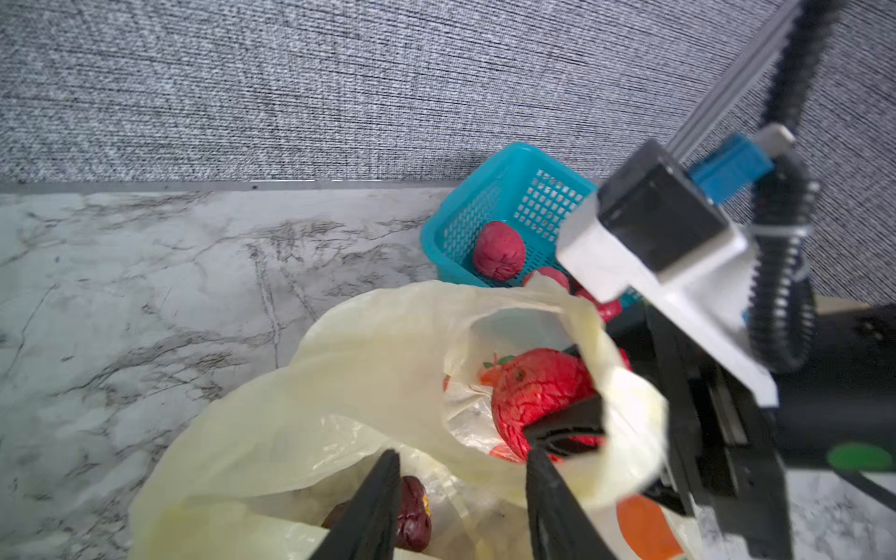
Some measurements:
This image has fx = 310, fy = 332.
Question: Where does the red apple at pixel [537, 393] sit laterally compared with the fingertips?
[A] right by 1.5 inches
[B] left by 1.5 inches
Answer: [A]

Question: How much reach is still needed along the approach axis to get level with the red apple at pixel [537, 393]?
[A] 2.1 inches
[B] 4.0 inches
Answer: [A]

